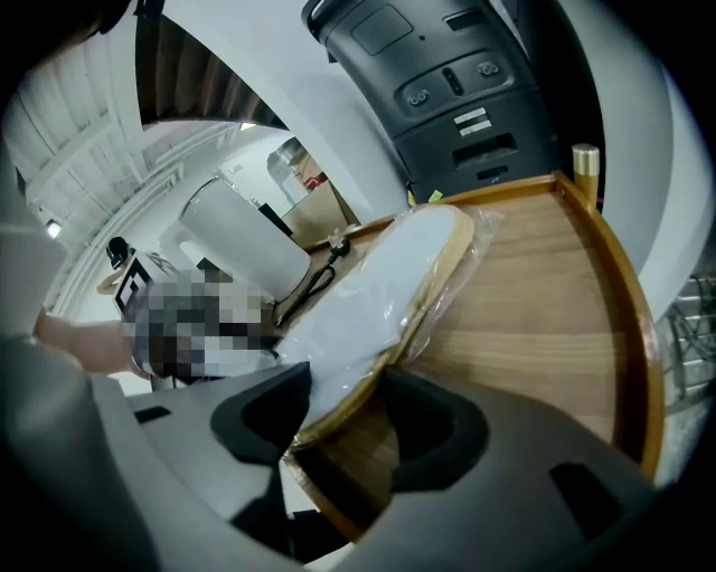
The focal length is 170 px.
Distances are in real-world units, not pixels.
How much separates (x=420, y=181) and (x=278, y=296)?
61.8 cm

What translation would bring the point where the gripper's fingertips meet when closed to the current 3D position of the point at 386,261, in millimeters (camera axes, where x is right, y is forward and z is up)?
(34, 22, 72)

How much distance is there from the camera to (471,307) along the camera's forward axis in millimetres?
98

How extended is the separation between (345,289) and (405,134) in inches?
24.19

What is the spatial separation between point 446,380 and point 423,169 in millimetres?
654

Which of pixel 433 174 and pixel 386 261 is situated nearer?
pixel 386 261

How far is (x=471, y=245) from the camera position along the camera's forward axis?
125mm

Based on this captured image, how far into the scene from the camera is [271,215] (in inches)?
21.85

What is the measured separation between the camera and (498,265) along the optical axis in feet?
0.328

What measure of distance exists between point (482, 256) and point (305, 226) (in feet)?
2.646

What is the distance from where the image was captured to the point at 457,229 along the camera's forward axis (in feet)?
0.406

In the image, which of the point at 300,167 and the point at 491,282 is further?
the point at 300,167

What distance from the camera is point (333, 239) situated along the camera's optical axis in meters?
0.265

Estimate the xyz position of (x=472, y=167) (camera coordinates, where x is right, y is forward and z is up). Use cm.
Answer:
(38.4, 40.1, 38.0)

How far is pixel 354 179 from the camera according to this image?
53.9 cm

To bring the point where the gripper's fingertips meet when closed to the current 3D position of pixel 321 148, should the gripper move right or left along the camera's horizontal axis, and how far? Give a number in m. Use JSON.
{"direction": "left", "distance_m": 0.093}

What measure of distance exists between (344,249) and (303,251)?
13.4cm

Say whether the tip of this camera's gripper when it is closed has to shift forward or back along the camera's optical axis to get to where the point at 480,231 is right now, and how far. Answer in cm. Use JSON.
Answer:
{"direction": "forward", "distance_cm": 2.0}

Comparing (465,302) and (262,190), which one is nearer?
(465,302)

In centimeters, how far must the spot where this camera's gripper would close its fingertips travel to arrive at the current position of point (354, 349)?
1.7

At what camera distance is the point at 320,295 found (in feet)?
0.804

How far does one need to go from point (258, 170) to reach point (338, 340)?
149.80 inches

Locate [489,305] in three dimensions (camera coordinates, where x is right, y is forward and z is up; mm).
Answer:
(88, 91, -12)

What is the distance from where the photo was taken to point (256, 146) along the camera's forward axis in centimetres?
250.5

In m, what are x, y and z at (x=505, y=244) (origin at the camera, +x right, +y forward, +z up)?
(0.121, 0.104, 0.034)

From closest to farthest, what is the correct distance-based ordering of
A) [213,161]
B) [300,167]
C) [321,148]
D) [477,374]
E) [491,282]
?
[477,374] < [491,282] < [321,148] < [300,167] < [213,161]

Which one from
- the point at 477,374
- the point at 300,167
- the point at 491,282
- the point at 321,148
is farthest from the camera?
the point at 300,167
